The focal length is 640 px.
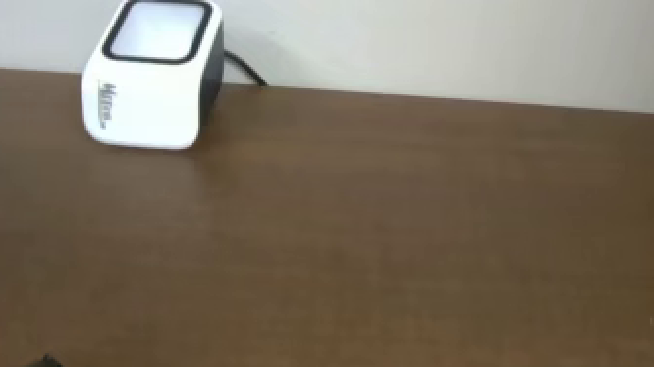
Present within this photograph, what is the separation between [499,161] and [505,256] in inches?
5.13

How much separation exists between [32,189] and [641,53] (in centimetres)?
54.4

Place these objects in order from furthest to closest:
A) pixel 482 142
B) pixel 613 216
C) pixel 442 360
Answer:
pixel 482 142, pixel 613 216, pixel 442 360

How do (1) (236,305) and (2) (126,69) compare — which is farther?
(2) (126,69)

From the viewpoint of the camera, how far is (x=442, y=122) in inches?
22.75

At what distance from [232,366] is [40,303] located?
0.12 m

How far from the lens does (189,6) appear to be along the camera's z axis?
0.55 metres

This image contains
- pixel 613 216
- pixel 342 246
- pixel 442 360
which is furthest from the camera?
pixel 613 216

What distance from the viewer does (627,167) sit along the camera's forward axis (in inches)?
20.32

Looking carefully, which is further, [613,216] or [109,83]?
[109,83]

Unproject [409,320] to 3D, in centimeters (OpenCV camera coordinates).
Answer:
(4.6, 7.6, 35.4)

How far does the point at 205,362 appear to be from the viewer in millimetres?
326

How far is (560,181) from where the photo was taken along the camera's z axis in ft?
1.61

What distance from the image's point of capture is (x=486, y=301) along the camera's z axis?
0.37m

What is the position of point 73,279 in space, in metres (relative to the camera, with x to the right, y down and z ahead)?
(-0.144, 0.055, 0.378)

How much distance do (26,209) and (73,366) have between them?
15.5cm

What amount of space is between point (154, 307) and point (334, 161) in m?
0.20

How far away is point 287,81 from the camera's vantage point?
0.64m

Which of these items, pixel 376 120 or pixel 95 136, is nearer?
pixel 95 136

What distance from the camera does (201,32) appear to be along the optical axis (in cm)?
52.7

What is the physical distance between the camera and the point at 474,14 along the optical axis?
586 mm

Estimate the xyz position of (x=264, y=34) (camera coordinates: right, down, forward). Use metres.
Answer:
(-0.059, -0.143, 0.612)

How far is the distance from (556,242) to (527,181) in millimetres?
79
